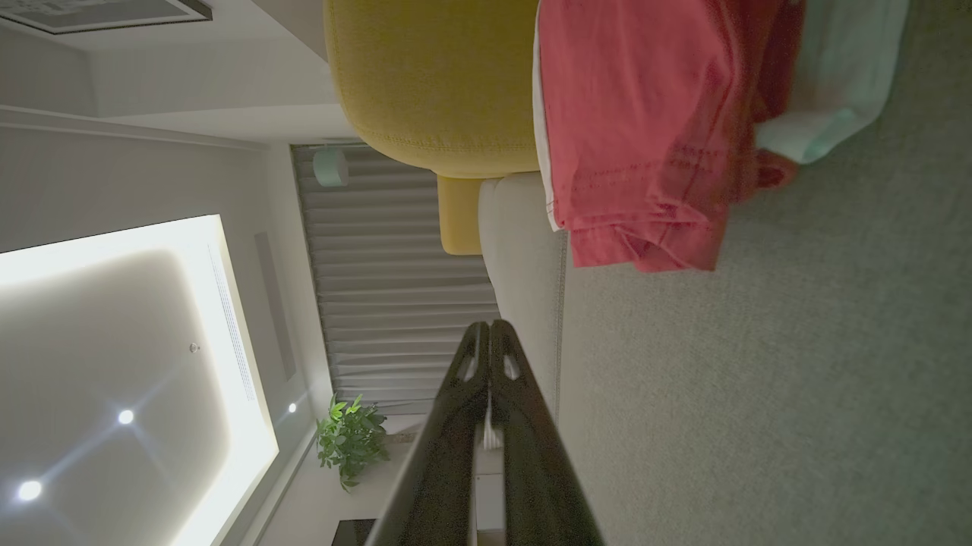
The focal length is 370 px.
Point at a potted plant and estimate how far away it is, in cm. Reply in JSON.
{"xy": [349, 431], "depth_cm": 352.3}
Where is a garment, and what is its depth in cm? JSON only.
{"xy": [666, 74], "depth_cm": 11.7}
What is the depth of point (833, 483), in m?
0.12
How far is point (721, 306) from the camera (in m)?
0.16
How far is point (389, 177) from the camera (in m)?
3.68
